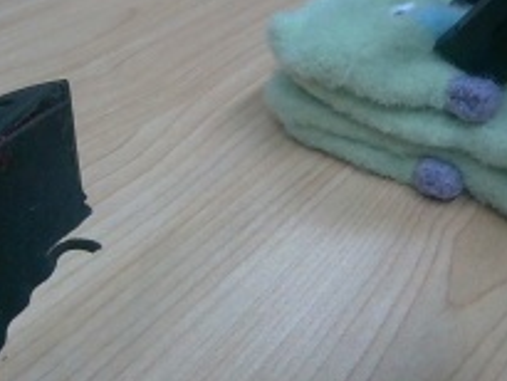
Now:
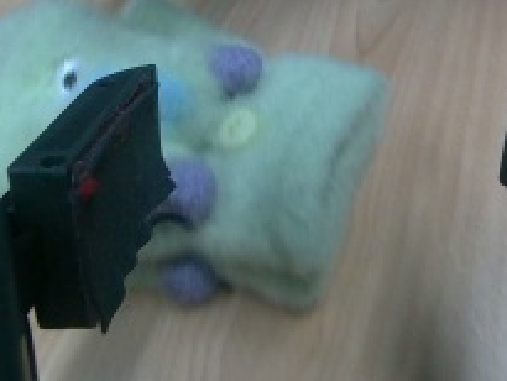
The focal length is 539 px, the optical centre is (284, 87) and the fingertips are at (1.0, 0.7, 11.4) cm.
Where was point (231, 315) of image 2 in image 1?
[466, 218]
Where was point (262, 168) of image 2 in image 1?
out of view
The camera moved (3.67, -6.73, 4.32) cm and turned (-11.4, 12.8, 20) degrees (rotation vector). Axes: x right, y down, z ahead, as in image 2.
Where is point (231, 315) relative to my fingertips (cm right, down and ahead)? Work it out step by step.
Same point in image 1: (466, 218)
Lens distortion: small
Corrected for the turn = (466, 218) rotated by (11.4, -12.8, -20) degrees = (352, 61)
Shift in y = 61 - 315 = -254 px
Pixels from centre = 61 - 87 = -26 px
Depth = (focal length * move down - pixels from centre * move ahead) / shift = (539 * (-6.73) - (-26) * 4.32) / (-254) = (-3627.47 - (-112.32)) / (-254) = -3515.15 / (-254) = 13.8 cm
Right of the camera = (x - centre x) * depth / focal length = (231 - 284) * 13.8 / 539 = -1.4 cm
Down from the camera = (y - centre y) * depth / focal length = (315 - 87) * 13.8 / 539 = 5.8 cm
Offset = (right, down, depth) - fingertips = (-1.4, 5.8, 13.8) - (1.0, 0.7, 11.4) = (-2.4, 5.1, 2.4) cm
Between the fingers? no
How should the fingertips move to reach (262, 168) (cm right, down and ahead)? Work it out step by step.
Same point in image 1: out of view, so can't triangulate
Depth by eye ≈ 12.6 cm
Right of the camera = (x - centre x) * depth / focal length = (262 - 284) * 12.6 / 539 = -0.5 cm
Down from the camera = (y - centre y) * depth / focal length = (168 - 87) * 12.6 / 539 = 1.9 cm
Offset = (right, down, depth) - fingertips = (-0.5, 1.9, 12.6) - (1.0, 0.7, 11.4) = (-1.5, 1.2, 1.2) cm
Between the fingers? maybe
